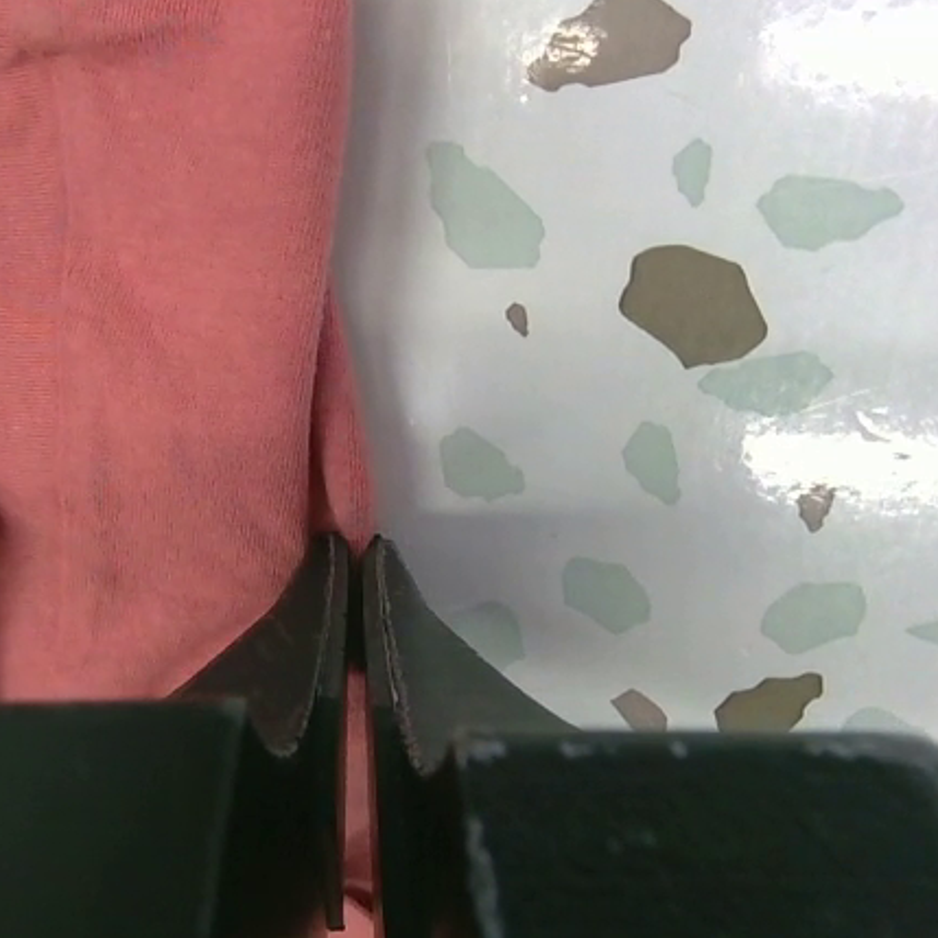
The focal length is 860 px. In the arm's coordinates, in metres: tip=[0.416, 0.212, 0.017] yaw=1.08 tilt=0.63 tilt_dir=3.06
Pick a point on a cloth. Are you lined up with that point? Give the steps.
Cloth: pixel (5, 431)
Spot straight below the gripper: (365, 549)
Offset right in the picture: about -0.058 m
Offset up in the picture: about 0.022 m
Picture right, in the arm's axes = (cos(yaw), sin(yaw)) = (cos(1.08), sin(1.08)) = (0.471, 0.882)
Picture up, in the arm's axes = (-sin(yaw), cos(yaw)) = (-0.882, 0.471)
Move = offset right * picture right + offset up * picture up = -0.058 * (0.471, 0.882) + 0.022 * (-0.882, 0.471) = (-0.047, -0.041) m
Target = tip + move = (0.416, 0.212) + (-0.047, -0.041) = (0.369, 0.171) m
Length of the move = sqrt((-0.047)^2 + (-0.041)^2) = 0.062 m
Lined up (within 0.02 m)? 0.062 >= 0.02, so no
